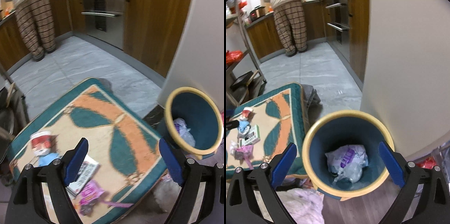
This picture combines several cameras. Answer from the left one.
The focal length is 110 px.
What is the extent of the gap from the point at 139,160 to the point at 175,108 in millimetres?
294

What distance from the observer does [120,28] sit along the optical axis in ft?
1.993

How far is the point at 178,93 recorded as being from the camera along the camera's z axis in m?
0.336

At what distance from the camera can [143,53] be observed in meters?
0.607

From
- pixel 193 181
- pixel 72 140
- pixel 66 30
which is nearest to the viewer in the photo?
pixel 193 181

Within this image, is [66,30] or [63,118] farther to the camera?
[66,30]

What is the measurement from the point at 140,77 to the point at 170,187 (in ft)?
2.266

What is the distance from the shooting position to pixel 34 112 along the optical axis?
2.124ft

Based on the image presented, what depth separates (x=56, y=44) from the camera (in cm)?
118.3

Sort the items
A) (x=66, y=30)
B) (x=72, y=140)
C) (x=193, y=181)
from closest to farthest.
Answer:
(x=193, y=181)
(x=72, y=140)
(x=66, y=30)

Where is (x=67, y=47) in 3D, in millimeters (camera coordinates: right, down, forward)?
(-557, -763, 1085)

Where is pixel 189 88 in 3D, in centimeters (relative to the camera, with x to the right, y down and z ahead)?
(29.2, -8.9, 33.6)

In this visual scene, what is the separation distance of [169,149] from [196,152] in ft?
0.789

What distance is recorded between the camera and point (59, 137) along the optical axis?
0.313 metres

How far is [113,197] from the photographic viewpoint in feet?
0.713

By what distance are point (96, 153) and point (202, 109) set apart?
441 millimetres

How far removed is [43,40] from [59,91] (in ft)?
2.620

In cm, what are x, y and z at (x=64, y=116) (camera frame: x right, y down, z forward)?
(-15.8, 1.5, 34.7)

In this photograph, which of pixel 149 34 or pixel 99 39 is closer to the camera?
pixel 149 34

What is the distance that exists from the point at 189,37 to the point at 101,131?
0.438m

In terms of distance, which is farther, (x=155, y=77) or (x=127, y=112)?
(x=155, y=77)

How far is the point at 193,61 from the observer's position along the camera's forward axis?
0.299 meters

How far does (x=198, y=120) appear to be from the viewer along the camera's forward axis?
0.389 m
